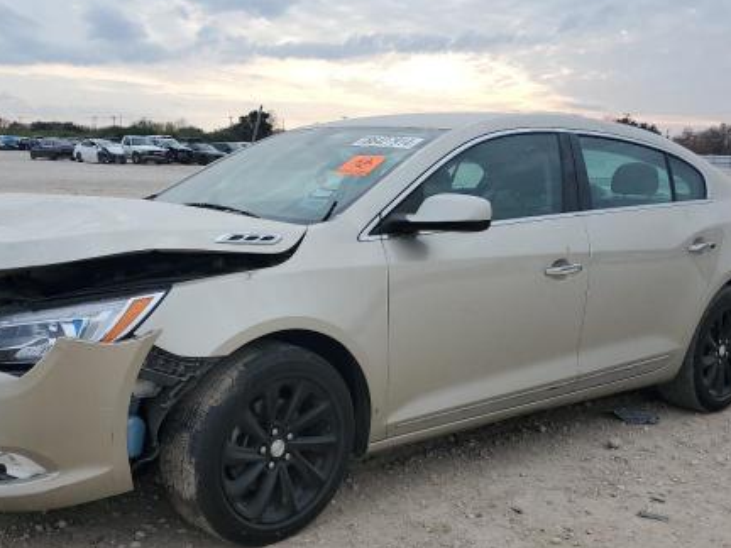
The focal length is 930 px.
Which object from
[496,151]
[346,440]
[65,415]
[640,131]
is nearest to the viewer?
[65,415]

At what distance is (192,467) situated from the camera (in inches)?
127

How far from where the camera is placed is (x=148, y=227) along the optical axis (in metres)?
3.28

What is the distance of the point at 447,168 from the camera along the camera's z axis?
409 centimetres

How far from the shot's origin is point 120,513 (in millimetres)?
3761

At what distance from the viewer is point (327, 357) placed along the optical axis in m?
3.70

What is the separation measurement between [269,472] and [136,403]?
0.58 meters

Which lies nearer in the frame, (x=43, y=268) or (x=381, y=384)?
(x=43, y=268)

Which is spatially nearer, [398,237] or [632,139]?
[398,237]

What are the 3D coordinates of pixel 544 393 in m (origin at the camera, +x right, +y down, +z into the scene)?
(0.86, 0.57, 4.50)

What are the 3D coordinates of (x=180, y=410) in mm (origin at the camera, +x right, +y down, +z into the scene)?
(-662, 486, 3274)

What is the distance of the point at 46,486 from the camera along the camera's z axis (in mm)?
3057

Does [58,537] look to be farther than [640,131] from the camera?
No

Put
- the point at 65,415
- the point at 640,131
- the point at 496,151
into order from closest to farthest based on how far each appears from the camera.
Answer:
the point at 65,415 → the point at 496,151 → the point at 640,131

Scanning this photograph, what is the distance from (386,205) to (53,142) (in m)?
56.6

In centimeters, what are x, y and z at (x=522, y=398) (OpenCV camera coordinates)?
(73, 59, 439)

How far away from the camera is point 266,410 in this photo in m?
3.42

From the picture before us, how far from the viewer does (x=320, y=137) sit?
4.69m

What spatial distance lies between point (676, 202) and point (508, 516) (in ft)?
7.14

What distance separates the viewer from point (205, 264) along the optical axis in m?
3.35

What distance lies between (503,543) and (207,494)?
1236 mm

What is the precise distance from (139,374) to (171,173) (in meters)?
34.7

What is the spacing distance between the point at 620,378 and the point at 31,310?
3.08 meters
